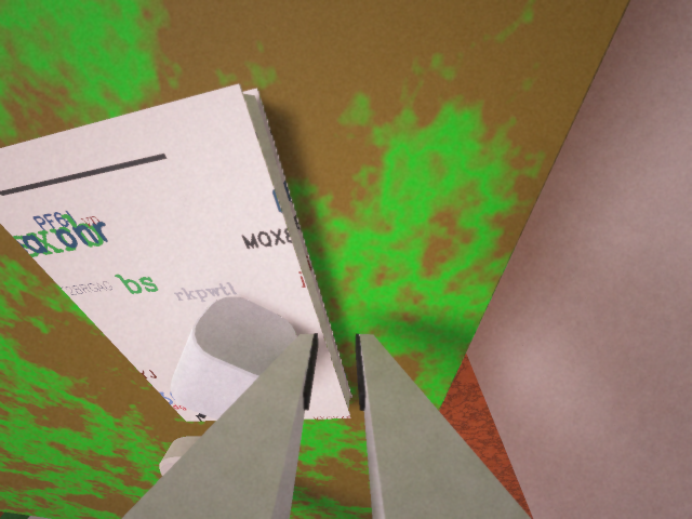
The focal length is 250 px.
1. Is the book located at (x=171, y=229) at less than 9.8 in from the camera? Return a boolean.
true
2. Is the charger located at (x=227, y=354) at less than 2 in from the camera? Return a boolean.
false
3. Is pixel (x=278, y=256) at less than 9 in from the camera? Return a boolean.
true
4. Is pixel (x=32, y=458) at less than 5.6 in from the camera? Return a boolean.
false
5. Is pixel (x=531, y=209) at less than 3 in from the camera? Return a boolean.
false
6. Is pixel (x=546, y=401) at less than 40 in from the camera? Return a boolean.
true
